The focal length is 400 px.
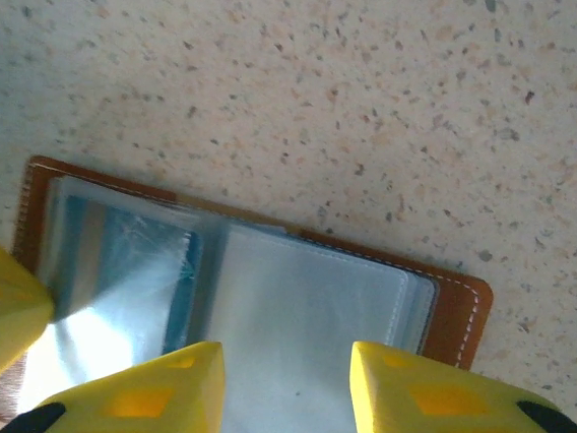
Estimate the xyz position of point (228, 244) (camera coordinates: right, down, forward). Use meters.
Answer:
(-0.020, 0.009, 0.130)

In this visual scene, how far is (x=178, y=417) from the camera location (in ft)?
0.198

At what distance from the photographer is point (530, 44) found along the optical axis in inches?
4.53

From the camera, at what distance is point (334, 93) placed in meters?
0.125

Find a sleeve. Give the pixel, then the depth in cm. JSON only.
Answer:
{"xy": [300, 310], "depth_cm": 12.7}

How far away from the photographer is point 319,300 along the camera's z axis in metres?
0.126

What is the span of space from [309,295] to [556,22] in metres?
0.107

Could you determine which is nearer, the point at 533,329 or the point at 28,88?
the point at 533,329

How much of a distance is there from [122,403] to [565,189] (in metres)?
0.127

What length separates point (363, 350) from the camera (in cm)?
8.4

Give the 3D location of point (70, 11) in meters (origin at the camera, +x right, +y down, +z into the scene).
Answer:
(-0.077, -0.072, 0.137)

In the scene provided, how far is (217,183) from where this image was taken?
0.133 metres

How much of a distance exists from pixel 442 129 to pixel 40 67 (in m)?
0.141

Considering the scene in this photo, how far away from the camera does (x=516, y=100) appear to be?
11.7cm

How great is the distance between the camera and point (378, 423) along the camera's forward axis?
0.228 feet

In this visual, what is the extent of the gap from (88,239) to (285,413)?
85mm

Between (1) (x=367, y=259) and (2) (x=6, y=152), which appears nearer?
(1) (x=367, y=259)
